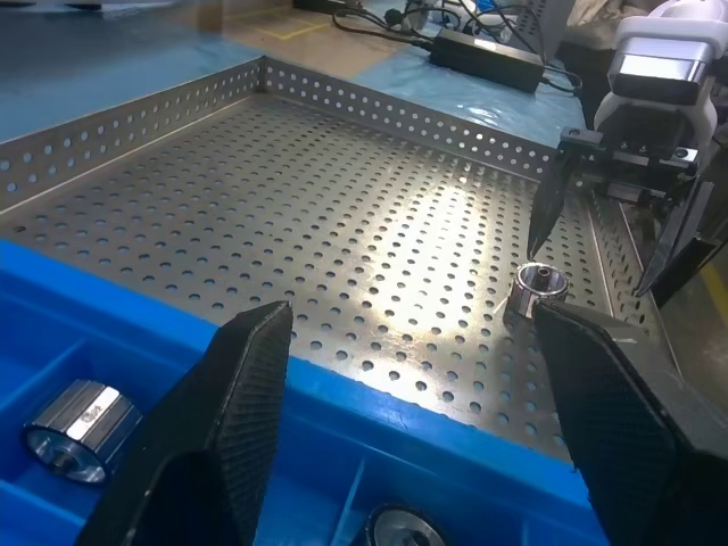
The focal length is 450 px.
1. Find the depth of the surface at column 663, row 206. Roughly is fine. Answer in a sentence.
The surface at column 663, row 206 appears at a camera distance of 30 centimeters.
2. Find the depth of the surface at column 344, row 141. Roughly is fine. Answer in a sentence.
The surface at column 344, row 141 appears at a camera distance of 45 centimeters.
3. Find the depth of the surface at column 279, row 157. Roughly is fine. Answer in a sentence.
The surface at column 279, row 157 appears at a camera distance of 39 centimeters.
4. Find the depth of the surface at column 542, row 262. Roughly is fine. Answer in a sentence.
The surface at column 542, row 262 appears at a camera distance of 36 centimeters.
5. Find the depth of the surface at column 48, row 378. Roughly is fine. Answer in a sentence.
The surface at column 48, row 378 appears at a camera distance of 15 centimeters.
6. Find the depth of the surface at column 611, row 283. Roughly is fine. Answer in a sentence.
The surface at column 611, row 283 appears at a camera distance of 33 centimeters.
